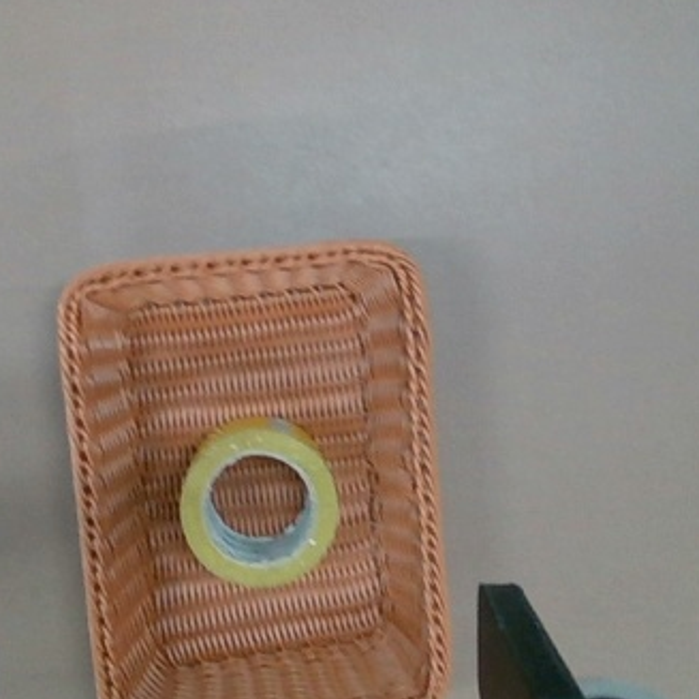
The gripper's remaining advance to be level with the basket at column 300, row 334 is 0.437m.
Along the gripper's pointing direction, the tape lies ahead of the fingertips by 0.399m.
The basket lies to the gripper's right.
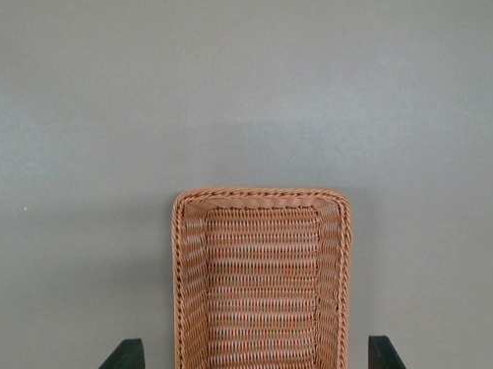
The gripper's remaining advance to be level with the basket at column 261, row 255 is 0.402m.
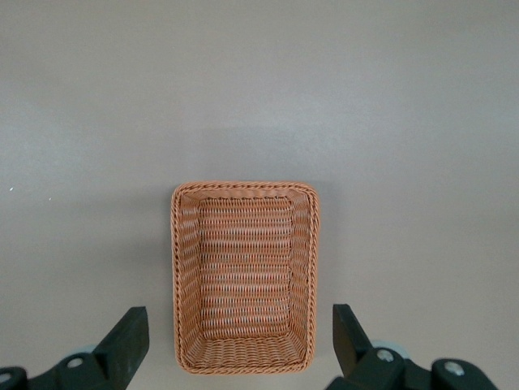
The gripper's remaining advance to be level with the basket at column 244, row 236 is 0.402m.
